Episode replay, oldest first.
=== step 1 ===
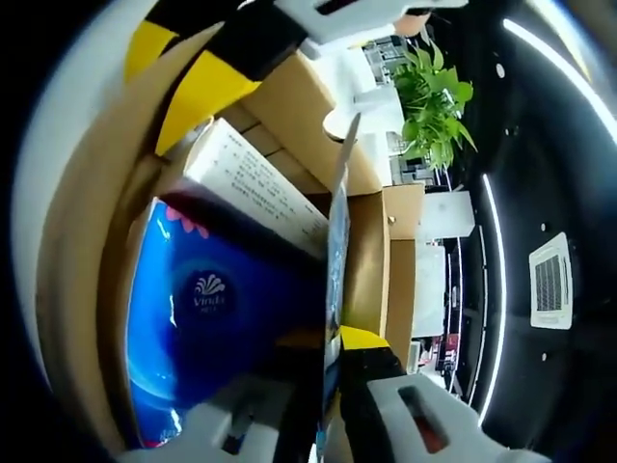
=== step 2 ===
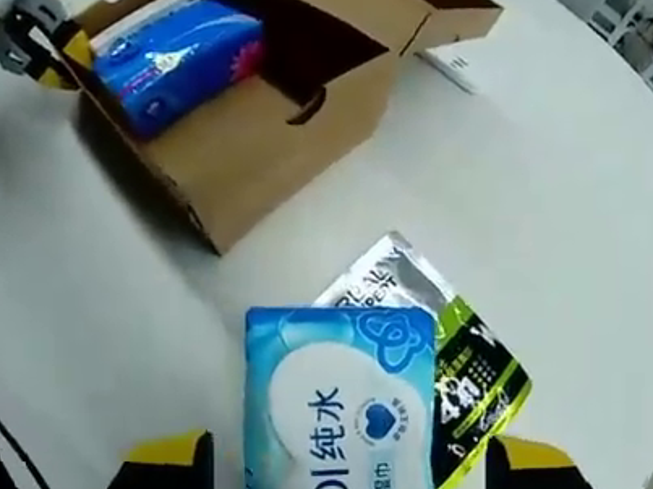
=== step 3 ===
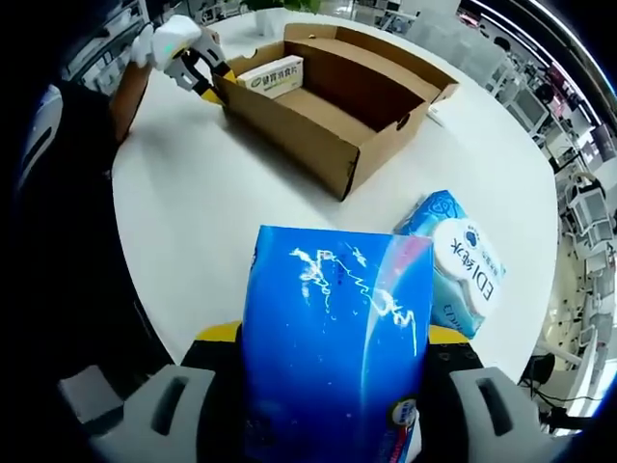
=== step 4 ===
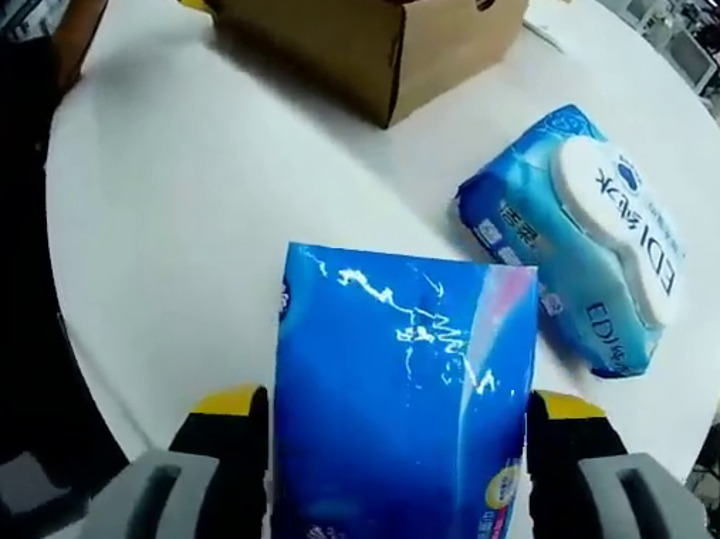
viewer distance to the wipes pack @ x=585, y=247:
103 millimetres
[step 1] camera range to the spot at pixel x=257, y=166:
77 millimetres
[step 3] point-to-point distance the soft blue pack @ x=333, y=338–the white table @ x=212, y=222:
207 millimetres
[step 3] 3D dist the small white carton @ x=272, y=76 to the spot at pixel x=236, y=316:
349 millimetres
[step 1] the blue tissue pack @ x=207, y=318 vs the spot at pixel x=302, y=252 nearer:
The blue tissue pack @ x=207, y=318
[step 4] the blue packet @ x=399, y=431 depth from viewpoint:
79 millimetres
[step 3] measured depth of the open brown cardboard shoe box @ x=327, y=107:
289 millimetres
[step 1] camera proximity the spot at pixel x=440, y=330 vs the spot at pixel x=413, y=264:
The spot at pixel x=413, y=264
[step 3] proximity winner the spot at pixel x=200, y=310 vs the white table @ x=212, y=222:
The spot at pixel x=200, y=310
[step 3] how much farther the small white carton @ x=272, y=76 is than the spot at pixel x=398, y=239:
162 millimetres
